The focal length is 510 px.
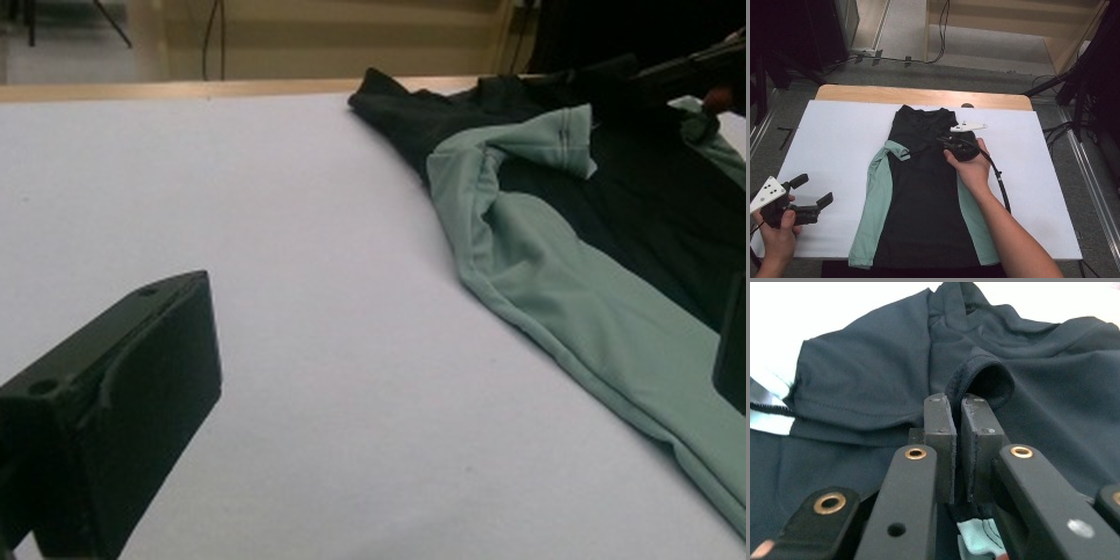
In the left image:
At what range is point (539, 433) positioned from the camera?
0.17 metres

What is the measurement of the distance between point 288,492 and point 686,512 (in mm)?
126

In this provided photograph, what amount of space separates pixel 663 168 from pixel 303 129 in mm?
256

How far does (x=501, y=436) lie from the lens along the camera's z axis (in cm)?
17.1

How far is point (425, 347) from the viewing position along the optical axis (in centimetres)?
20.3

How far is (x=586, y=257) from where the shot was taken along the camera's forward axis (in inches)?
9.31

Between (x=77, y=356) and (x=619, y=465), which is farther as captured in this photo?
(x=619, y=465)

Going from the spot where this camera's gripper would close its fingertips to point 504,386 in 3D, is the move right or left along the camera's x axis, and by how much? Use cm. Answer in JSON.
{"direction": "right", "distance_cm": 3.2}

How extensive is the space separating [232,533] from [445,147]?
0.740 feet

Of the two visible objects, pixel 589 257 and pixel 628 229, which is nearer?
pixel 589 257

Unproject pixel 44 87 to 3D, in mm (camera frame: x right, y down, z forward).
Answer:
(-263, -155, 427)

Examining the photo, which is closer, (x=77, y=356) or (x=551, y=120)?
(x=77, y=356)

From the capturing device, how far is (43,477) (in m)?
0.06

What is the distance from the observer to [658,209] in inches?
11.78

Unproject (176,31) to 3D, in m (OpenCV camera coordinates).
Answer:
(-0.523, -0.664, 1.390)

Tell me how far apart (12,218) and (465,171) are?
0.21 m

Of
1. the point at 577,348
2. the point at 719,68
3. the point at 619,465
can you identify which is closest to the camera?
the point at 619,465

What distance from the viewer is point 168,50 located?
1411 millimetres

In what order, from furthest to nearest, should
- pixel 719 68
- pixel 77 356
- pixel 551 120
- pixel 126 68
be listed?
1. pixel 126 68
2. pixel 719 68
3. pixel 551 120
4. pixel 77 356

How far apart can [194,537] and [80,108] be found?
313 millimetres

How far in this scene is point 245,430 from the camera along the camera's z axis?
0.17 meters

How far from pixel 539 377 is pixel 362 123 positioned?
26.5 cm

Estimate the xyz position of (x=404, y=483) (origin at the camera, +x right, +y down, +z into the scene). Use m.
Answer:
(0.010, 0.062, 0.154)

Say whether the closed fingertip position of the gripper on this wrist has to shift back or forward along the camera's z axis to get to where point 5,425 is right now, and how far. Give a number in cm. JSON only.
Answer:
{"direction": "back", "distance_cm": 5.5}

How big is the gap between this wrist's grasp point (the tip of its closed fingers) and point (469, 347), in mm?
97

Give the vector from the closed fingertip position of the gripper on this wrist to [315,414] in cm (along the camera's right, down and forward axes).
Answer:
(-3.7, 3.8, 6.0)

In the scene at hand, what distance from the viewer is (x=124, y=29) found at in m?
2.86
